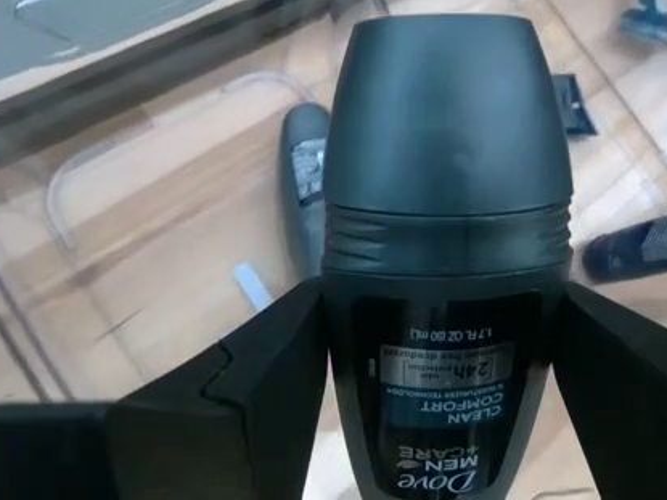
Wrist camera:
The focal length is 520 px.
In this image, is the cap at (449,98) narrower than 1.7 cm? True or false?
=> false
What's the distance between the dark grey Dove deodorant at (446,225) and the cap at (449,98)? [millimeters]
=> 20
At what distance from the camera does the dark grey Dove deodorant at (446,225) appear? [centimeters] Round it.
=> 8
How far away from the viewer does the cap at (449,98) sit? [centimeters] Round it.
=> 8
